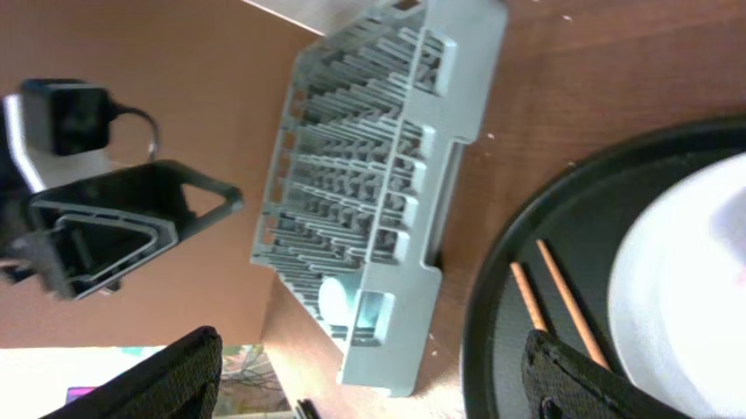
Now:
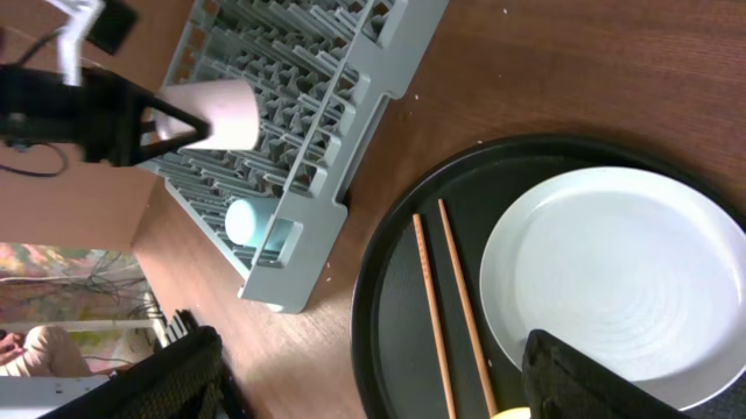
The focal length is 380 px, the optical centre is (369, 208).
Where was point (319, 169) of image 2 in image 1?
[401, 233]
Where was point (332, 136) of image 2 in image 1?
[407, 197]
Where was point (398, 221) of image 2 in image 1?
[496, 276]
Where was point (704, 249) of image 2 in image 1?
out of view
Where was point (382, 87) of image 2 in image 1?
[449, 134]
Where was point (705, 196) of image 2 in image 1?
out of view
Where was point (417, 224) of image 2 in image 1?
[519, 274]
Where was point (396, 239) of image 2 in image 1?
[498, 296]
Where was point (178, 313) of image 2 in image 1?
[300, 403]
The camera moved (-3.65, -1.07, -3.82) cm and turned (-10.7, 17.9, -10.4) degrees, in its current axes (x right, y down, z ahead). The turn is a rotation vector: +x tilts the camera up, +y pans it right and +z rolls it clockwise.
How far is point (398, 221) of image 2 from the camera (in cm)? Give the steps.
Match in image 1: (496, 276)
Lens distortion: small
With the camera's turn undone = (496, 276) rotated by (10.7, -17.9, 10.4) degrees = (365, 213)
Disparity in x = 365 − 398 = -33 px
Pixels from centre = 365 − 369 = -4 px
Depth = (focal length × move right − pixels from centre × move ahead) ÷ disparity = (380 × (-3.65) − (-4) × (-3.82)) ÷ (-33) = (-1387 − 15.28) ÷ (-33) = -1402.28 ÷ (-33) = 42.5 cm
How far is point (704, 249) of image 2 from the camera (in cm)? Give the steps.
Match in image 1: out of view, so can't triangulate
Depth ≈ 26.9 cm
